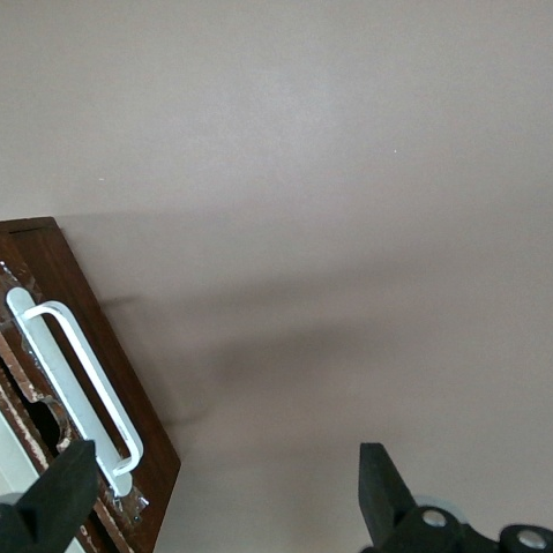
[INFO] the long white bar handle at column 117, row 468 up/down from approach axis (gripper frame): down by 0.159 meters
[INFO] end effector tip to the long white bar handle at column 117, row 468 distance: 0.301 meters
